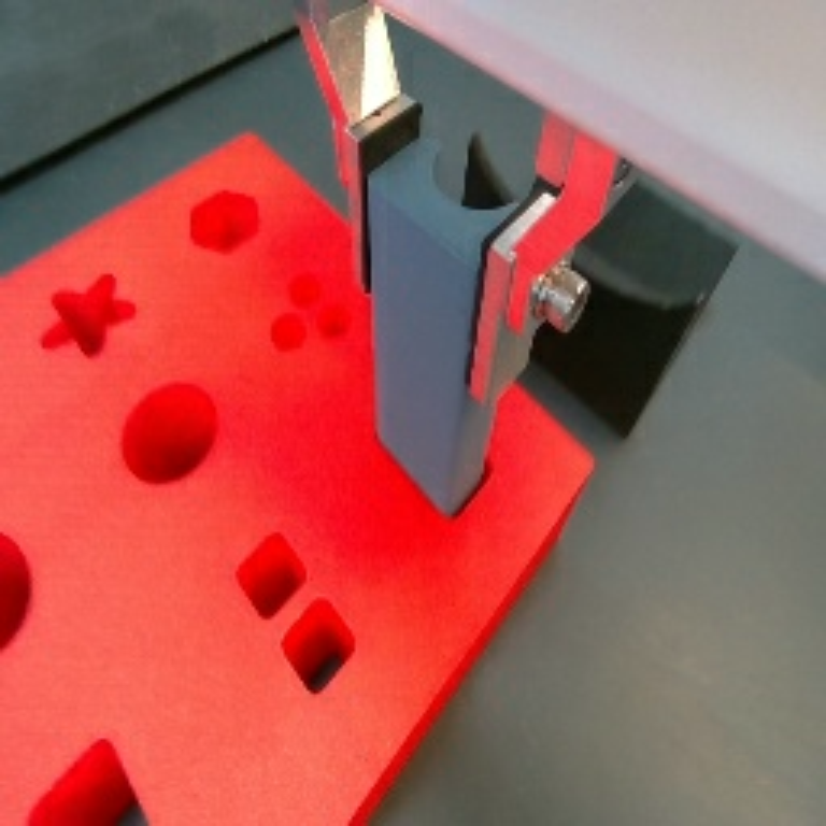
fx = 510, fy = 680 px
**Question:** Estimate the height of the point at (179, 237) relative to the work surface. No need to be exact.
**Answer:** 48 mm

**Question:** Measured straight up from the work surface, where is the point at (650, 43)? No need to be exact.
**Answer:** 179 mm

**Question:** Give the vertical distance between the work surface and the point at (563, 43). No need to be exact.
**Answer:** 176 mm

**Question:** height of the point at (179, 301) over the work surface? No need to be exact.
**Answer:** 48 mm

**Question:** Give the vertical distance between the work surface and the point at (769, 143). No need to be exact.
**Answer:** 177 mm

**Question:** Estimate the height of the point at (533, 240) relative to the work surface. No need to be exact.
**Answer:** 144 mm

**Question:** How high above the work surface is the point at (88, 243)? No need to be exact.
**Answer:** 48 mm

